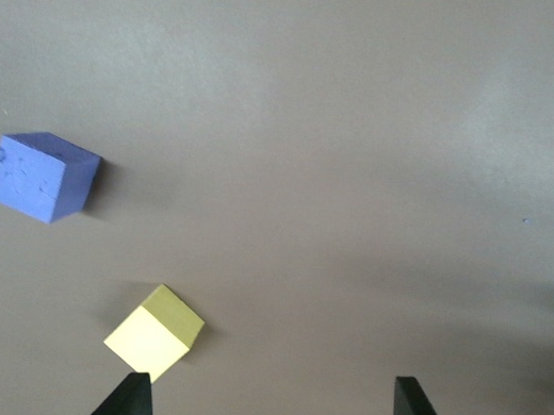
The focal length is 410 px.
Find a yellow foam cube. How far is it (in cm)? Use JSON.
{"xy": [160, 332], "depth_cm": 40.2}
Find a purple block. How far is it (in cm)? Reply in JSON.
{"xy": [44, 173], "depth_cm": 36.1}
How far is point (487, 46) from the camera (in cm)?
37.7
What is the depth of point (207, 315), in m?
0.46
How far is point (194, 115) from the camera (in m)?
0.40
